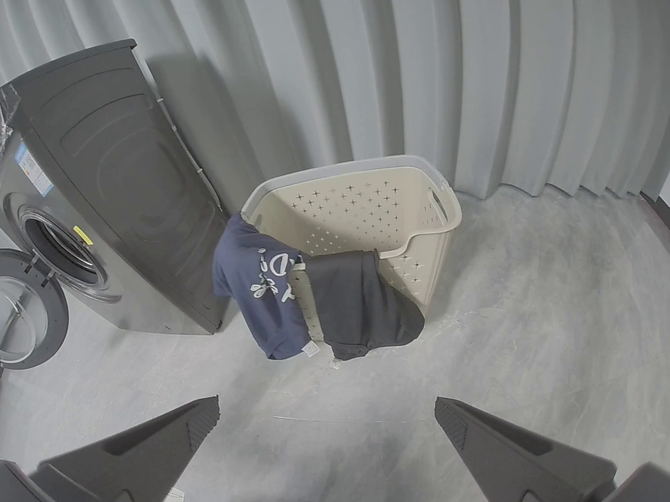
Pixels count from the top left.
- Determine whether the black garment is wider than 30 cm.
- no
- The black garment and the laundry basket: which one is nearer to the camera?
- The black garment is in front.
